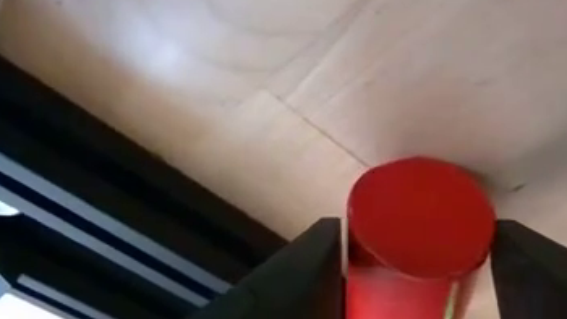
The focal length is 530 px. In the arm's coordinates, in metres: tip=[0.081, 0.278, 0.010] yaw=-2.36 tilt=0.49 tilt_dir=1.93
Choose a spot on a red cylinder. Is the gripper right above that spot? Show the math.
Red cylinder: at (422, 214)
Going straight down, the gripper lands at: (401, 244)
Gap right in the picture: about 0.004 m
Gap up in the picture: about 0.009 m
Picture right, in the arm's axes = (cos(yaw), sin(yaw)) = (cos(-2.36), sin(-2.36)) = (-0.710, -0.704)
Picture up, in the arm's axes = (-sin(yaw), cos(yaw)) = (0.704, -0.710)
Move = gap right * picture right + gap up * picture up = 0.004 * (-0.710, -0.704) + 0.009 * (0.704, -0.710) = (0.003, -0.009) m
Goal = tip + move = (0.081, 0.278) + (0.003, -0.009) = (0.084, 0.269) m
Distance to move = sqrt(0.003^2 + (-0.009)^2) = 0.009 m
Lined up (within 0.02 m)? 0.009 < 0.02, so yes
